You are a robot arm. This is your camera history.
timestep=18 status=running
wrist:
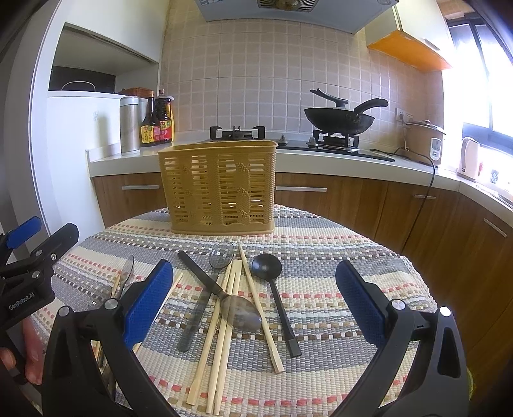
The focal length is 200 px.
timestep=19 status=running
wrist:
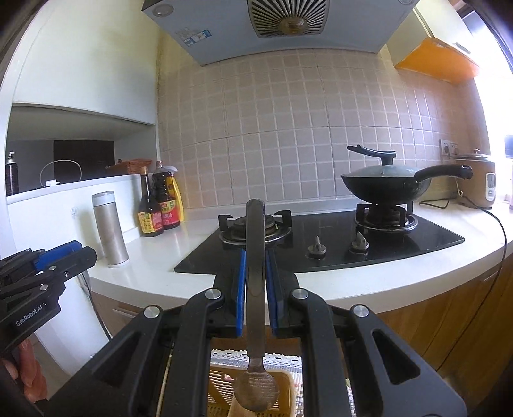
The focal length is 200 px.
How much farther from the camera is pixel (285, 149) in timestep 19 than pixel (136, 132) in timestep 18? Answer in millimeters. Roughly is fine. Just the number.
247
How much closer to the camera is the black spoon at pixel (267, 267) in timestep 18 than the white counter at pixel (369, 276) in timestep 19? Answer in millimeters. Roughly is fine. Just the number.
48
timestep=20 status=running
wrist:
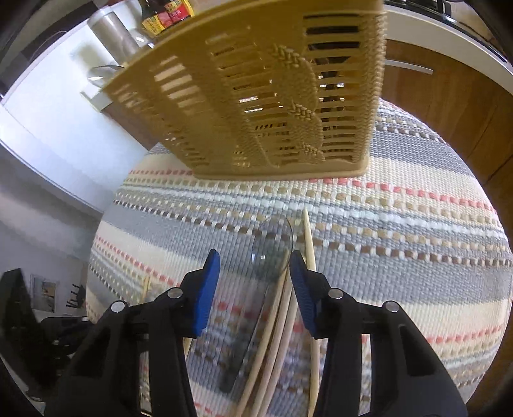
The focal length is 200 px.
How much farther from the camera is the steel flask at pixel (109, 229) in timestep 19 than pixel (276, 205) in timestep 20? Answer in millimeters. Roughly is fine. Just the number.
235
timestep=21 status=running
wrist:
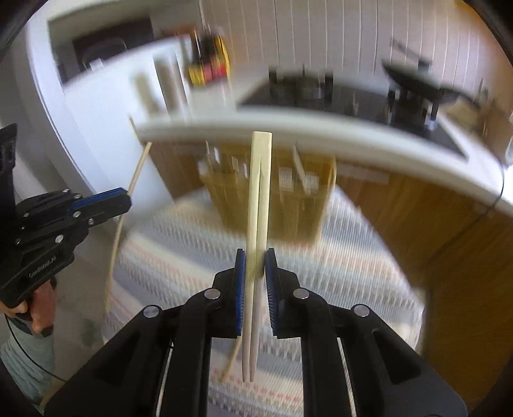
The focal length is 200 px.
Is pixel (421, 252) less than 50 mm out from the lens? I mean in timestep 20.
Nope
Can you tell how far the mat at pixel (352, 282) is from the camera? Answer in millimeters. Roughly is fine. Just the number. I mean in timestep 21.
276
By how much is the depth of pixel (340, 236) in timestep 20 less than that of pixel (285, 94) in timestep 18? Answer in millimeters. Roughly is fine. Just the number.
781
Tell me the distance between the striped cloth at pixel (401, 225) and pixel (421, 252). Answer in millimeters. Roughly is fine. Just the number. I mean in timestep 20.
30
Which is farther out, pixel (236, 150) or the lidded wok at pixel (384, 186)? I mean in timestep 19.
pixel (236, 150)
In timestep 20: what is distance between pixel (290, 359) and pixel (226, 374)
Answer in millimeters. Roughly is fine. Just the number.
60
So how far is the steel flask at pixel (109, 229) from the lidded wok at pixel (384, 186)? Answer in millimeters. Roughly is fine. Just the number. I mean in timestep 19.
710
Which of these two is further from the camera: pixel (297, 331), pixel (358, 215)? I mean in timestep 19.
pixel (358, 215)
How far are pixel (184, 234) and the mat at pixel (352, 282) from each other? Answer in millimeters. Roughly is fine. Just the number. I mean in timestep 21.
324
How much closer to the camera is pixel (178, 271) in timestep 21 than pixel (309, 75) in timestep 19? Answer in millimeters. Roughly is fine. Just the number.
376
